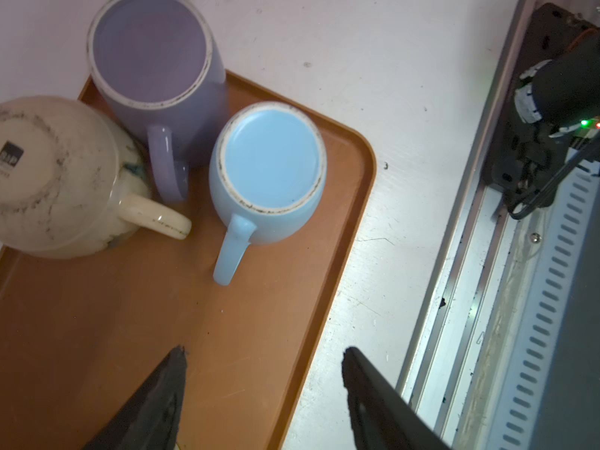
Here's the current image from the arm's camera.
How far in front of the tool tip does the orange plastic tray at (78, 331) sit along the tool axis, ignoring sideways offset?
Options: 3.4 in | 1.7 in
3.4 in

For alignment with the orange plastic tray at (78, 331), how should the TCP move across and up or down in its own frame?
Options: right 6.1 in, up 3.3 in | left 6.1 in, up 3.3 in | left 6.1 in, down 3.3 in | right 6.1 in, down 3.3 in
left 6.1 in, down 3.3 in

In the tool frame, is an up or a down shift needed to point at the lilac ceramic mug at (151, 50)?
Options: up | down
up

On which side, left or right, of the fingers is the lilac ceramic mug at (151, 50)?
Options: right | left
left

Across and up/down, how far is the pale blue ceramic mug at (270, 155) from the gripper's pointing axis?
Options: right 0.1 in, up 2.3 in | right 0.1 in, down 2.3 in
right 0.1 in, up 2.3 in

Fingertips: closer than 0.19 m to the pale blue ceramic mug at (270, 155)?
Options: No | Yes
Yes

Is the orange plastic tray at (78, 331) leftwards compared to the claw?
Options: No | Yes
Yes

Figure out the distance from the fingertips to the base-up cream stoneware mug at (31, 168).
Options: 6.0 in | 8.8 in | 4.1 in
6.0 in

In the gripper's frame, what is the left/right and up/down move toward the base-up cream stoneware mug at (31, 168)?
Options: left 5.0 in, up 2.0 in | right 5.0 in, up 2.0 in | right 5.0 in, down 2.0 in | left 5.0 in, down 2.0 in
left 5.0 in, up 2.0 in

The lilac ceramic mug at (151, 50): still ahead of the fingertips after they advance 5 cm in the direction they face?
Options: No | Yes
Yes

